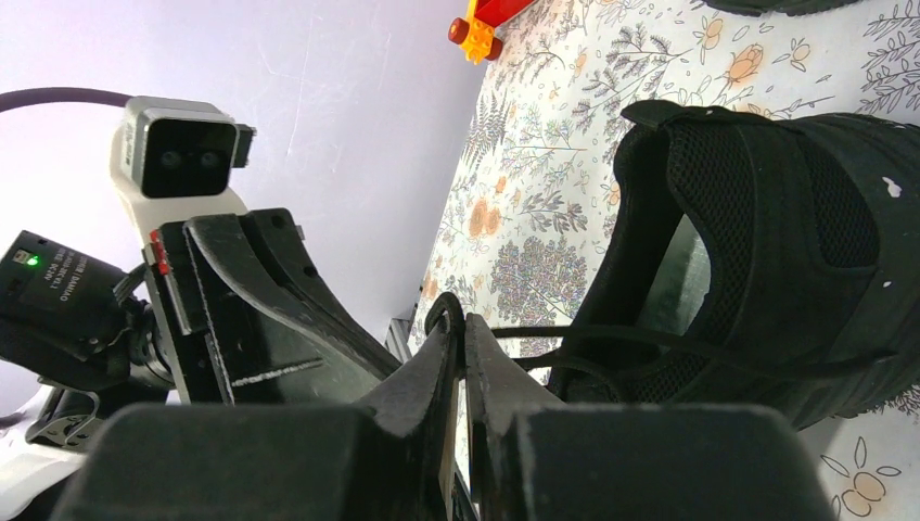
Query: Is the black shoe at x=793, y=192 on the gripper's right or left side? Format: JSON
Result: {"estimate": "right"}
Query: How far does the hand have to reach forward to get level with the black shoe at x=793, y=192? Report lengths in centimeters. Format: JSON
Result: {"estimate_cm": 1.6}
